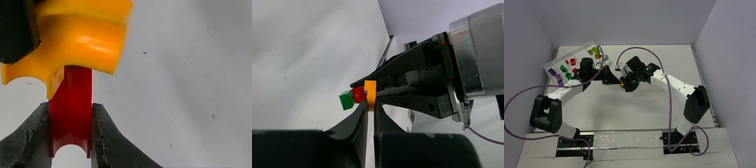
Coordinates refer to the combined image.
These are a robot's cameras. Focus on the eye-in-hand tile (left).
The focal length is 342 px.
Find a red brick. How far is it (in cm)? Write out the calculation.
Location: (71, 109)
Endpoints: (48, 112), (92, 112)
Span in pixels = 92 - 48 = 44 px
Actual span ~ 1.6 cm
Depth = focal length * actual span / span in pixels = 342 * 1.6 / 44 = 12.4 cm
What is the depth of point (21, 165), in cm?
8.1
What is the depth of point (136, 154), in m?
0.088
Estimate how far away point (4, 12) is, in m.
0.079
